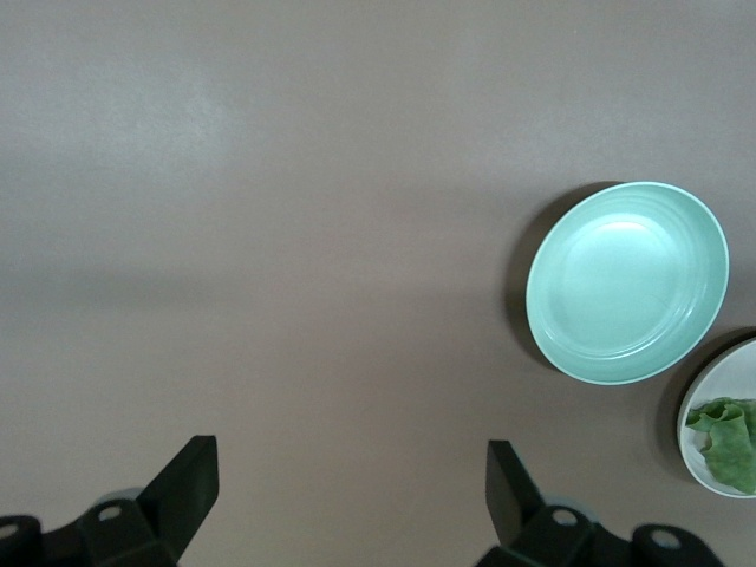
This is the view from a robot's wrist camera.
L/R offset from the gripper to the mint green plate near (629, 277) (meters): right 0.253
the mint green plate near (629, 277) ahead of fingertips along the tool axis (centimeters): 28.9
